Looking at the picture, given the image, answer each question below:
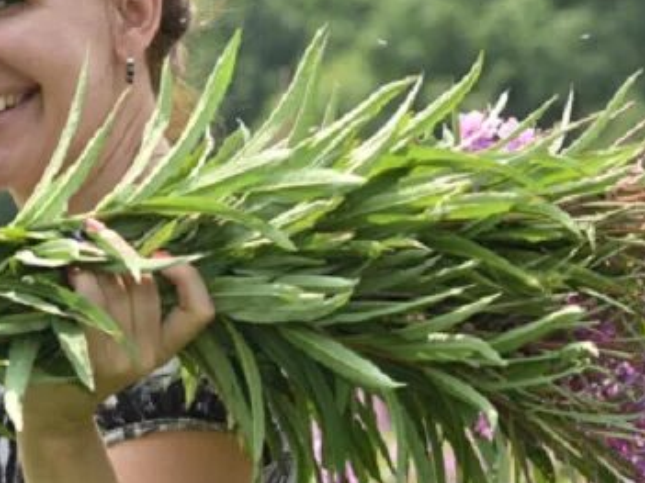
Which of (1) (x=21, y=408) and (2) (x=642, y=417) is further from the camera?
(2) (x=642, y=417)

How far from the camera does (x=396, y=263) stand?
9.28 feet

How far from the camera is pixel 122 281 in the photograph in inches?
100

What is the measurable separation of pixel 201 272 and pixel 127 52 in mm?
572

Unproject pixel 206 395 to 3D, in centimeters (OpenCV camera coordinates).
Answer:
(-13, 18, 281)

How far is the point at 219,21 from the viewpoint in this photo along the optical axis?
3705 millimetres

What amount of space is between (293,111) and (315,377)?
1.12 feet

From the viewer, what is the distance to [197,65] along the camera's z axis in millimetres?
3675

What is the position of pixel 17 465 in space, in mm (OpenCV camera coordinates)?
(-357, 262, 2884)

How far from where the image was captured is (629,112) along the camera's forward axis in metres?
3.24

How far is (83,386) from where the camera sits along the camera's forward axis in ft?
8.22

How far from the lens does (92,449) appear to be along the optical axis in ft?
8.39

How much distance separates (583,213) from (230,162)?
492mm

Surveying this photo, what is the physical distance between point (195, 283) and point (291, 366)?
22cm

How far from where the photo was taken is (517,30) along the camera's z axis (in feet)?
170

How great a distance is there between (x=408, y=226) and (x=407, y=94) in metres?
0.27

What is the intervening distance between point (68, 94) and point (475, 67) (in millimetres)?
585

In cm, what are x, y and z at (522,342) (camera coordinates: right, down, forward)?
(23, 12, 287)

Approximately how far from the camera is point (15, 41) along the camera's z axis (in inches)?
117
